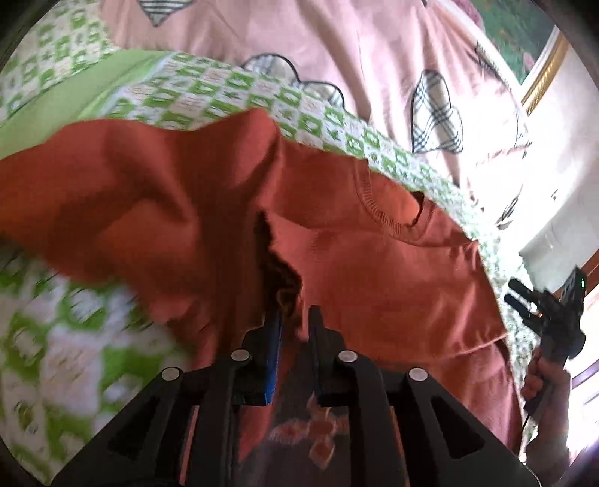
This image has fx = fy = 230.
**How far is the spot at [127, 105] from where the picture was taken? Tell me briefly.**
Looks like 173 millimeters.

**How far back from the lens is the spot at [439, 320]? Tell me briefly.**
Somewhere near 226 millimeters.

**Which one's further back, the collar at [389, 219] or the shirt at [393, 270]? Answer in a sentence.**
The collar is further away.

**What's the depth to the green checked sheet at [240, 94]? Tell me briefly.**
265 millimeters.

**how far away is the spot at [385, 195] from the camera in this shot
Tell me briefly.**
Depth: 288 millimeters.

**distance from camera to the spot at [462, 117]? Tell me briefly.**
Close to 354 millimeters.

